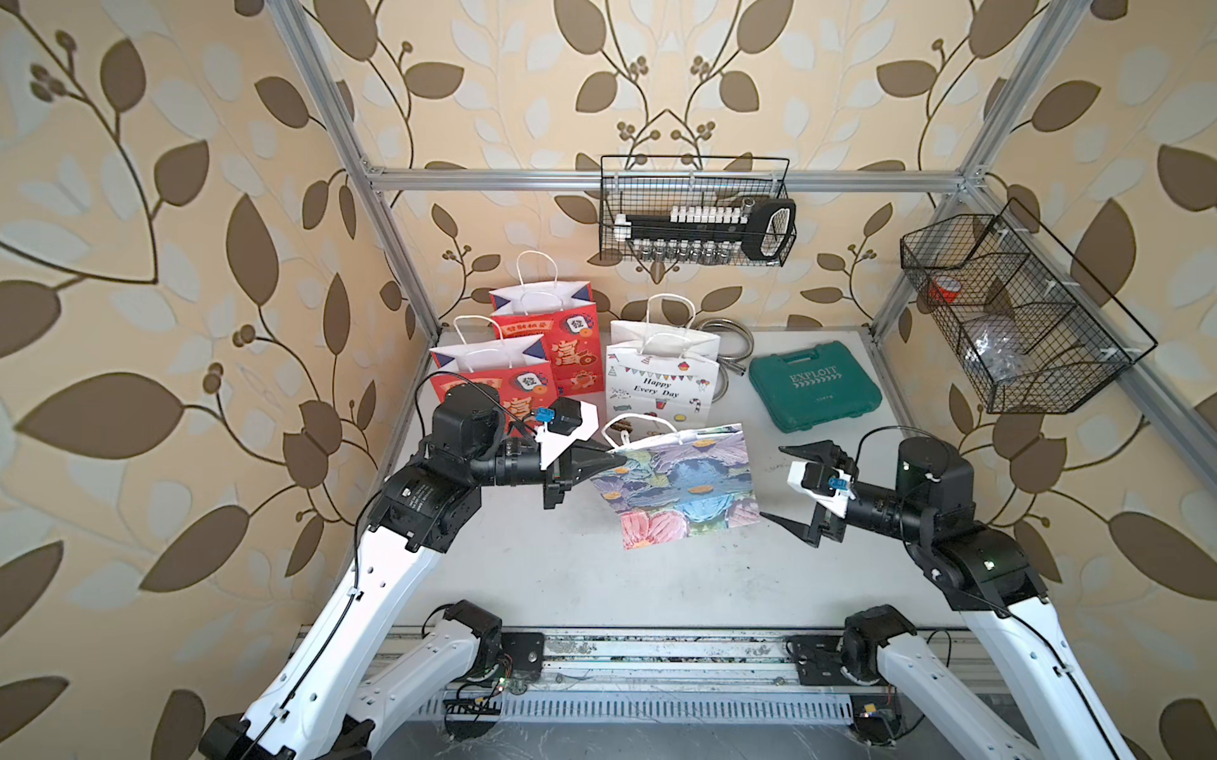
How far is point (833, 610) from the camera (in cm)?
81.5
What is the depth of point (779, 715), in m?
0.712
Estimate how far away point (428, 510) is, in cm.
45.1
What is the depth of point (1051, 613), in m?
0.442
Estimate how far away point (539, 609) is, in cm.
83.1
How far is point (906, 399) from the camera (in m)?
1.148
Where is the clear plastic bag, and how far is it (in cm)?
(1001, 354), 72.0 cm
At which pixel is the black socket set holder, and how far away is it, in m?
(757, 229), 0.849 m
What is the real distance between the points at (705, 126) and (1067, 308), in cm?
64.7
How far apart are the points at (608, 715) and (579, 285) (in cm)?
74.6
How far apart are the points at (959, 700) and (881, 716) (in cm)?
23.7
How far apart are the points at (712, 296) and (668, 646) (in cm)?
78.4
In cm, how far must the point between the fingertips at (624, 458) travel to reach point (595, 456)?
4.7
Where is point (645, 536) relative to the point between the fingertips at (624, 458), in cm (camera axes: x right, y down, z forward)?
3.1, 13.7, 11.6
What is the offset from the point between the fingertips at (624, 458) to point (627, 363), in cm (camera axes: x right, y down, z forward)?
0.4, -12.8, 27.1
